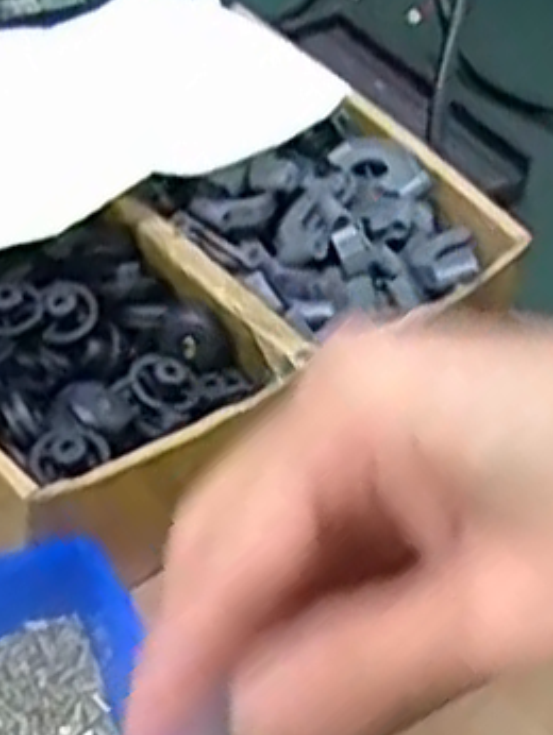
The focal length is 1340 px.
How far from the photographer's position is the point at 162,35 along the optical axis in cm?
51.8

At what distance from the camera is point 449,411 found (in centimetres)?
22.8

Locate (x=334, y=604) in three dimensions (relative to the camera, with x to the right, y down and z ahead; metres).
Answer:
(0.011, 0.043, 0.244)

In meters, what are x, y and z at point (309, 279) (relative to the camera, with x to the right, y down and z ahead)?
(0.011, -0.030, 0.471)

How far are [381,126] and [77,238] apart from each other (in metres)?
0.119

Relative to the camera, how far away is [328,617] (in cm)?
24.4

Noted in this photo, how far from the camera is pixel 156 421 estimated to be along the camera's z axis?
417 millimetres

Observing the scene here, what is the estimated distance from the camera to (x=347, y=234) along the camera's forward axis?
1.535 ft

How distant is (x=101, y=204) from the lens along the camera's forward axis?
0.446 m

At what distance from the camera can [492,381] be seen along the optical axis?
0.229 m

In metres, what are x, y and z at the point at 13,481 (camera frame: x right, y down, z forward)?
(-0.076, 0.033, 0.380)

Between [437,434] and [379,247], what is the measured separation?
0.806 feet

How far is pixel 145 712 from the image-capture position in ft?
0.810

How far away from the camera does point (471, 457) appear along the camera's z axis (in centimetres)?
22.7
